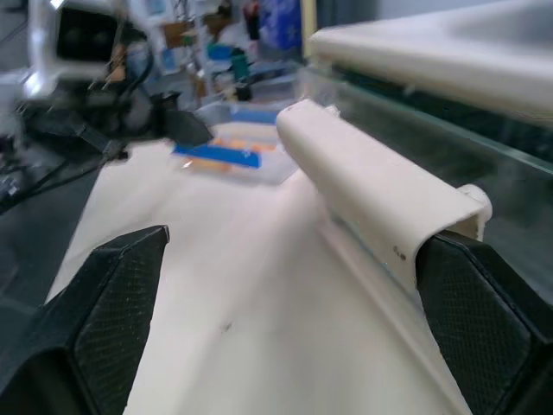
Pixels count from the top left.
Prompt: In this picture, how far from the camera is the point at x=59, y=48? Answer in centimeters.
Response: roughly 21.2cm

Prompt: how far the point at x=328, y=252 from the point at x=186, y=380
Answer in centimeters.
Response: roughly 16.4cm

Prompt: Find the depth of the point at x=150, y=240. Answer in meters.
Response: roughly 0.088m

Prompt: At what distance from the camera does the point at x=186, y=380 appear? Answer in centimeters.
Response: roughly 23.5cm

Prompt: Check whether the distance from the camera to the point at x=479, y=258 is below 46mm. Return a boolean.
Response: false

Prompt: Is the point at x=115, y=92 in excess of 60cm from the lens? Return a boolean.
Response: false

